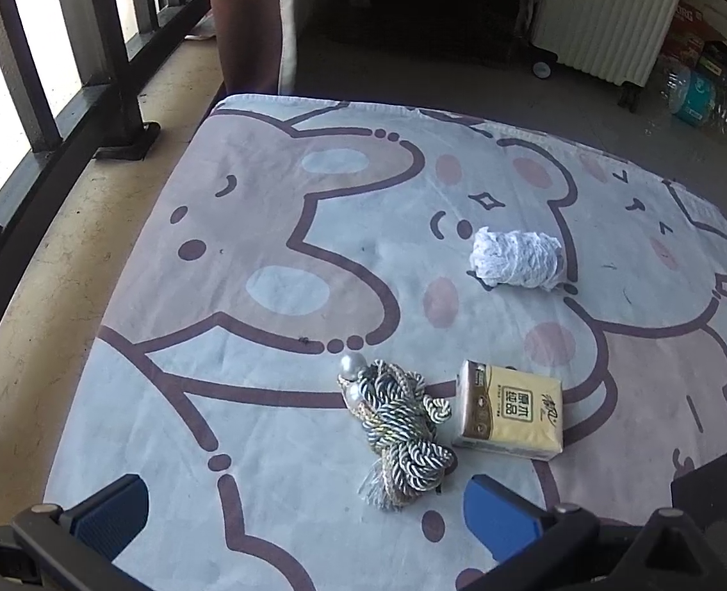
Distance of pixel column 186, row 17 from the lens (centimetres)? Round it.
65cm

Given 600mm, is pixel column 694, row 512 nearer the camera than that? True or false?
True

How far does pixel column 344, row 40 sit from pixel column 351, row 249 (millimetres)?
883mm

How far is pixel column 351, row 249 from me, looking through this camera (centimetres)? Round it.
40cm

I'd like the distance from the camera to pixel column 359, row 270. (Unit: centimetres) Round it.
39cm

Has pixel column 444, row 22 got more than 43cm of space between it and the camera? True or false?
True

